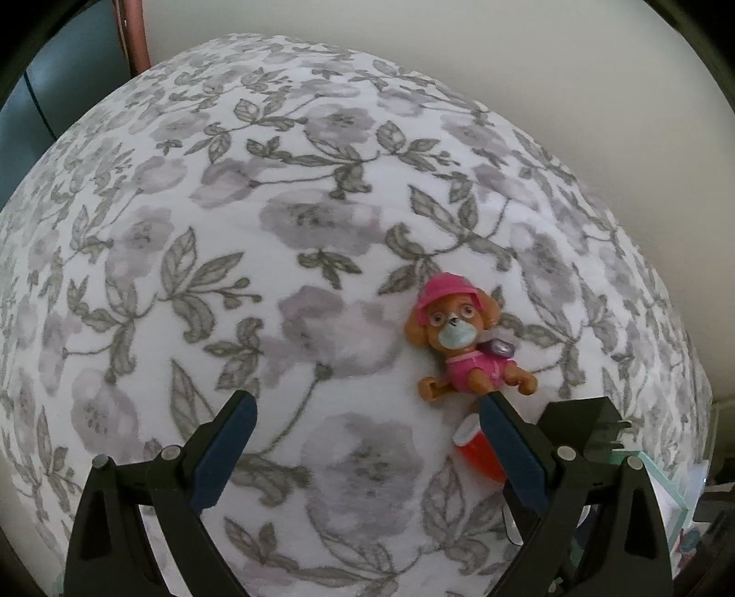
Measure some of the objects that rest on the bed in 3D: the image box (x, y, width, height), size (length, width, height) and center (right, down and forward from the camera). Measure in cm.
1. pink dog toy figurine: [404, 272, 133, 129]; [7.3, 5.6, 3.4]; [5.6, 2.2, 13.6] cm

